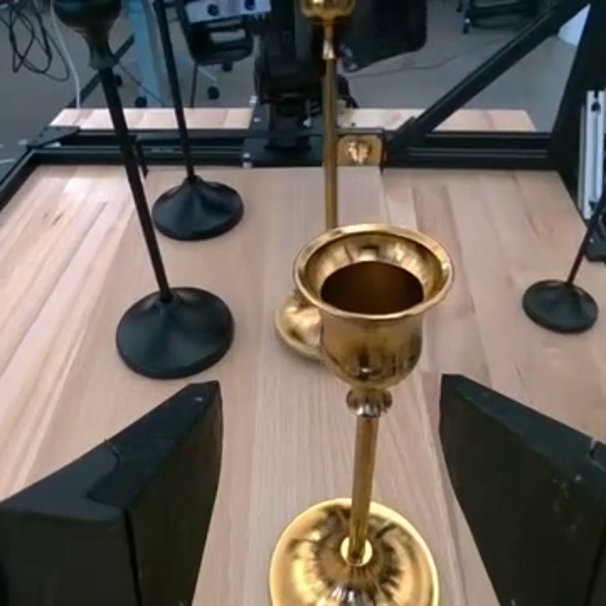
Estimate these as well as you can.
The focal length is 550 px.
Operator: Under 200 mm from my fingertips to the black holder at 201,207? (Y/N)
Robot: N
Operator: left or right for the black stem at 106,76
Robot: left
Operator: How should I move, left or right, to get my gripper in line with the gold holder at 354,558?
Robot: right
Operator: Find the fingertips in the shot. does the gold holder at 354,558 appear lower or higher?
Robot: lower
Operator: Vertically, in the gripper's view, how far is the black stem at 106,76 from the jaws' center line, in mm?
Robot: 68 up
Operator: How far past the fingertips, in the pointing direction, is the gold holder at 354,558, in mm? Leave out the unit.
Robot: 65
